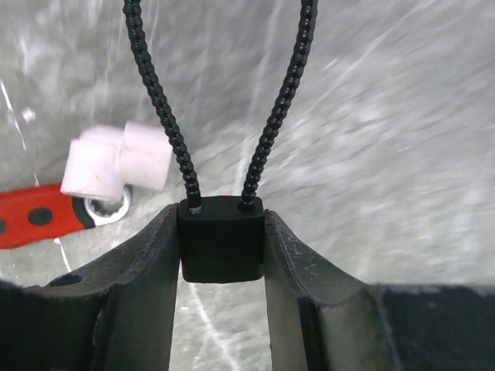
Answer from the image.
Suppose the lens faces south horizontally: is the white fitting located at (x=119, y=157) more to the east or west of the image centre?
East.
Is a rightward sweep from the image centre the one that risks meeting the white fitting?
No.
